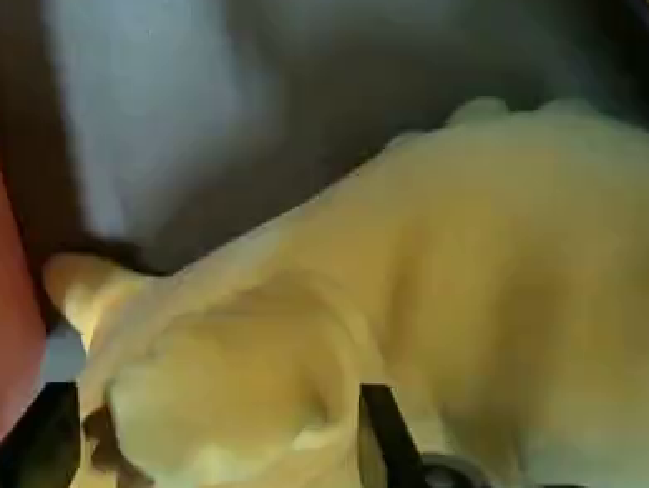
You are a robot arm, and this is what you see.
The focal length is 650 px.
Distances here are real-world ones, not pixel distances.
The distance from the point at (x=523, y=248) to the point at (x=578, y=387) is 35 mm.
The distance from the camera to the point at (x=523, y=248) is 166 mm.
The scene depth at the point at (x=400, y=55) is 212 mm.
